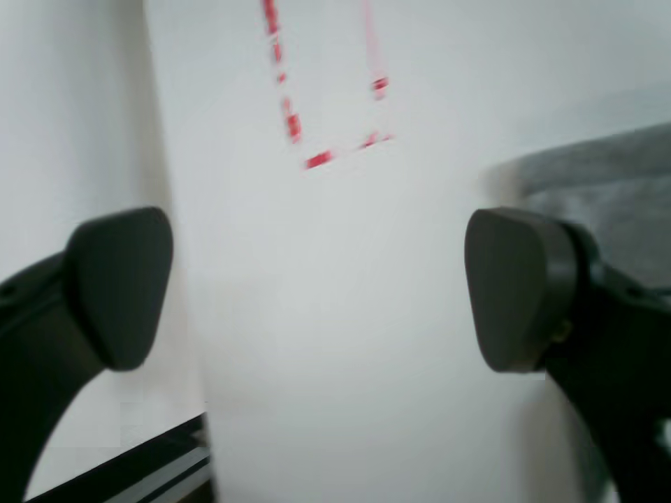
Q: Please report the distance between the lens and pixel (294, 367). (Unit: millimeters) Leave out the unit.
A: 310
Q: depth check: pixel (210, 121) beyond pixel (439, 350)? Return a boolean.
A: True
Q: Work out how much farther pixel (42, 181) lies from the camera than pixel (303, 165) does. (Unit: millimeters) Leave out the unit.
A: 173
